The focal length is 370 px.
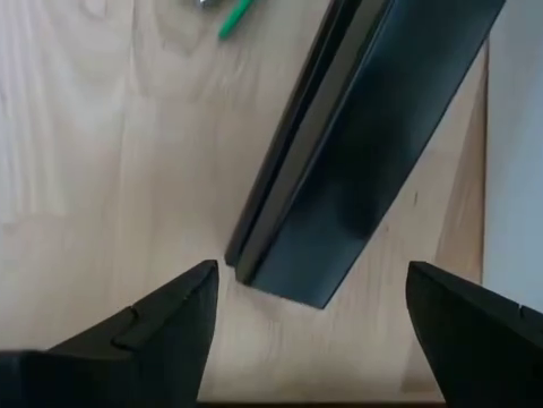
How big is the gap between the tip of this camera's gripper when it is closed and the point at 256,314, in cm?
6.1

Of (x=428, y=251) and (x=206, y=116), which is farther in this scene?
(x=428, y=251)

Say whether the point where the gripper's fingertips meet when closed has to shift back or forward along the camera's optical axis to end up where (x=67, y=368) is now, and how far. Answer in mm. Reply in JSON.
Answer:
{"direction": "back", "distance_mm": 67}

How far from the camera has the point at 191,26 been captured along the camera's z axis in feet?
0.431

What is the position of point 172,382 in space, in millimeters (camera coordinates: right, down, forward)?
(-20, 36, 73)

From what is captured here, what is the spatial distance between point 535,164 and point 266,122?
12.3cm

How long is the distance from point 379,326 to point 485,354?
10.8 centimetres

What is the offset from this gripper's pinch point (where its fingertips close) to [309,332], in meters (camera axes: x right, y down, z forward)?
(0.006, 0.039, 0.058)

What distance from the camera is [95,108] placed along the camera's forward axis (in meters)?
0.131

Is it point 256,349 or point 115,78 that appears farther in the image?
point 256,349

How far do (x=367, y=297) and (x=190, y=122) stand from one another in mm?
110

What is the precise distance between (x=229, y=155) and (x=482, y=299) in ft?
0.324

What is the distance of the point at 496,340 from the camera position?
0.068 metres

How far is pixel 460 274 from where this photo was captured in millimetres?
176

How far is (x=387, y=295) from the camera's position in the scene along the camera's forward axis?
0.562 feet

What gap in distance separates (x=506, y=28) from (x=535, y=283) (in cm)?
12.0

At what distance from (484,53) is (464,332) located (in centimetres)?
12.5

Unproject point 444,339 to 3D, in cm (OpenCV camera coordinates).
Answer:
(4.0, 3.2, 8.5)

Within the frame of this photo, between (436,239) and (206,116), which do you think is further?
(436,239)

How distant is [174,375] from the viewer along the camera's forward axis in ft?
0.243

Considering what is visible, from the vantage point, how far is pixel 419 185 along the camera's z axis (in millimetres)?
162

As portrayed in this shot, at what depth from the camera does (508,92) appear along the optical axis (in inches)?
5.98

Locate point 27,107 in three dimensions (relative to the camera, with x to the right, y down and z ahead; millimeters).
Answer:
(-85, -34, 127)

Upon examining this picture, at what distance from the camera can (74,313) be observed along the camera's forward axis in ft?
0.477

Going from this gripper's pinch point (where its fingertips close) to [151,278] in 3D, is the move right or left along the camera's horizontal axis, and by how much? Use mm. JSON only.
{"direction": "left", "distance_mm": 60}
